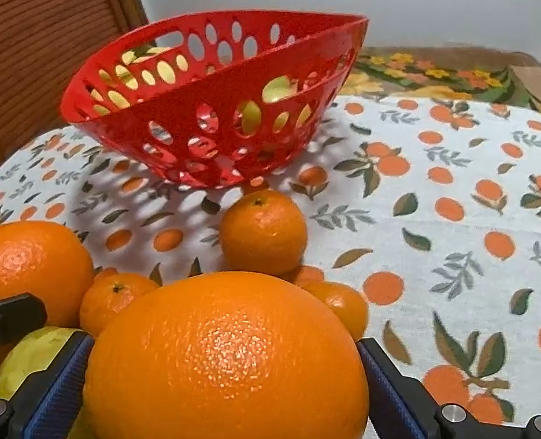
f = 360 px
Camera distance of the point at (74, 37)? Give it in cm. Round it.
Answer: 88
Let me check the distance from the point at (204, 342) to the point at (240, 259). Give it in cm. Round it.
Answer: 9
Say whether the point at (204, 342) is located less than 4 centimetres from the camera that shot this. Write 1 for yes and 0 for no.
Answer: 0
